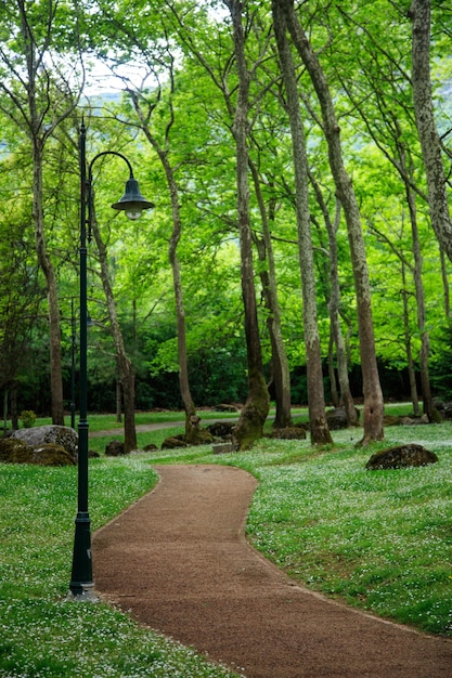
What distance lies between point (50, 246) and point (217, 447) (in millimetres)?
16229

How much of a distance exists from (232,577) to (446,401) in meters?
34.4

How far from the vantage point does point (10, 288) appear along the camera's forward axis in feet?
132

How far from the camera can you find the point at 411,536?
41.5ft

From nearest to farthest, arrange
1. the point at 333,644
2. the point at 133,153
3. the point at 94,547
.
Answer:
the point at 333,644 → the point at 94,547 → the point at 133,153

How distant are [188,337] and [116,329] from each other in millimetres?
9103

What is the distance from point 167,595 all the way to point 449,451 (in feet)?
43.3

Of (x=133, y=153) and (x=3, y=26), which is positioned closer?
(x=3, y=26)

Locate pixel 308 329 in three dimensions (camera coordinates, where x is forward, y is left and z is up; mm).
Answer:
(27297, -2855, 319)

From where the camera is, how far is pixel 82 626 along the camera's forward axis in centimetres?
886

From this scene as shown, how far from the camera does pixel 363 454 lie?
23266 mm

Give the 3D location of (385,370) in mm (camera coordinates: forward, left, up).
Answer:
(64688, -13089, -2627)

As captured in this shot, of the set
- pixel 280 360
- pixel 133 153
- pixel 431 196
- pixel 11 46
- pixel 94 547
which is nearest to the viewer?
pixel 431 196

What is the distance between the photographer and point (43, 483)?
2033cm

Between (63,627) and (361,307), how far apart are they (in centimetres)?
1704

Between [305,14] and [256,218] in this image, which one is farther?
[256,218]

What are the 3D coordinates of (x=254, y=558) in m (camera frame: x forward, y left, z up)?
(13.27, -0.47, -3.70)

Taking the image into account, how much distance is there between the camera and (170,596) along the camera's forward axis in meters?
10.8

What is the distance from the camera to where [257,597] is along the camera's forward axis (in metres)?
10.8

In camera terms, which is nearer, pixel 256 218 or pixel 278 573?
pixel 278 573

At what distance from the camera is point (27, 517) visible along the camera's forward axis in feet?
53.1

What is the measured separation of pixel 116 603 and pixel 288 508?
705cm

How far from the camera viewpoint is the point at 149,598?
35.0ft
